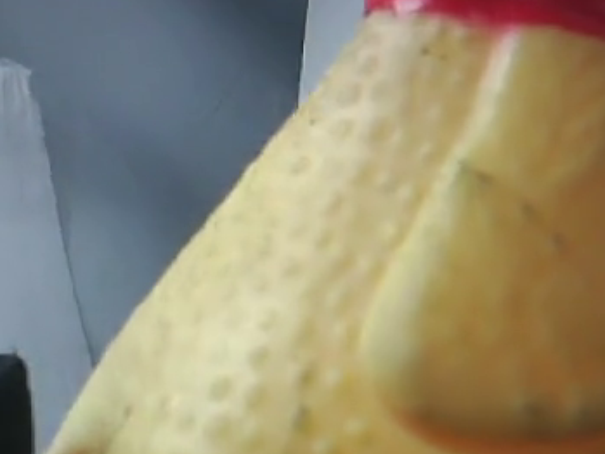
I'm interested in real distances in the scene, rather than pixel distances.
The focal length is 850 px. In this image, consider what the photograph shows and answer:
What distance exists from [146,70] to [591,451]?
82.2cm

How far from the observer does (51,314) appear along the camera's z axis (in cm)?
79.6

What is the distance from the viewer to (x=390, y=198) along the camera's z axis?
3.59 inches

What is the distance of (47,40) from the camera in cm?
81.7

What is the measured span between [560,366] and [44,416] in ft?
2.47

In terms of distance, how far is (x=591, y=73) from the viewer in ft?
0.30

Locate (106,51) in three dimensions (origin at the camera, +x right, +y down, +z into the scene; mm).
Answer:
(-195, -175, 848)

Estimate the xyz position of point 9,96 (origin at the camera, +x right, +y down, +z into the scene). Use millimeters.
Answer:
(-267, -119, 776)

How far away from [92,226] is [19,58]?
172 millimetres

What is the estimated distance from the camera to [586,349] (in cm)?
8.8

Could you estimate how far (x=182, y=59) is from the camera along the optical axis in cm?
89.1

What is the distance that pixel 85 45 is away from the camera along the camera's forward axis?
0.84 meters

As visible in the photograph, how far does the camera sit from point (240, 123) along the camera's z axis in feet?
3.02

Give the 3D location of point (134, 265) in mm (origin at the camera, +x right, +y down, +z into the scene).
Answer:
(-167, 39, 846)

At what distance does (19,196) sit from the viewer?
78.6 centimetres

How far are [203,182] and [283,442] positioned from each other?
0.82 metres

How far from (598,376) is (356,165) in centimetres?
3.3

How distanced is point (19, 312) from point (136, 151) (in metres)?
0.19
